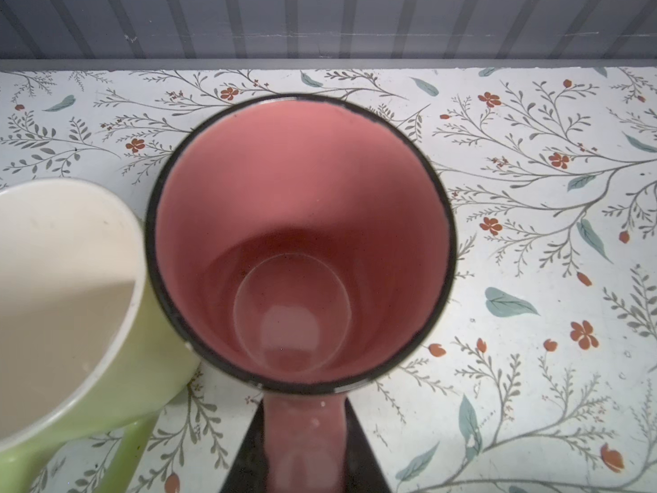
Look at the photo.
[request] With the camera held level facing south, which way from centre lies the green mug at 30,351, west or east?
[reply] East
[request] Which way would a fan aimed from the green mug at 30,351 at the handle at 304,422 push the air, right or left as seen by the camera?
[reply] Right
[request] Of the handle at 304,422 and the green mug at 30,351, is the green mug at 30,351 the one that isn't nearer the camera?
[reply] Yes
